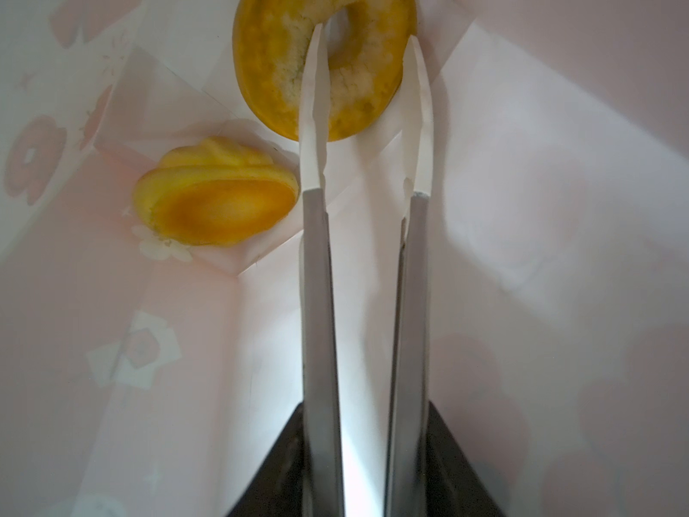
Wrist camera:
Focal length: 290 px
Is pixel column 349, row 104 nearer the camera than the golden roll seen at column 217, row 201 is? yes
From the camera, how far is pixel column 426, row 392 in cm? 8.3 centimeters from the camera.
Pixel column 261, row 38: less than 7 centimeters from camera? no
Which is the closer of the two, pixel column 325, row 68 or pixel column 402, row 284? Pixel column 402, row 284.
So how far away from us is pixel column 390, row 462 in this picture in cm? Pixel column 390, row 462 sits about 7.6 centimeters away.
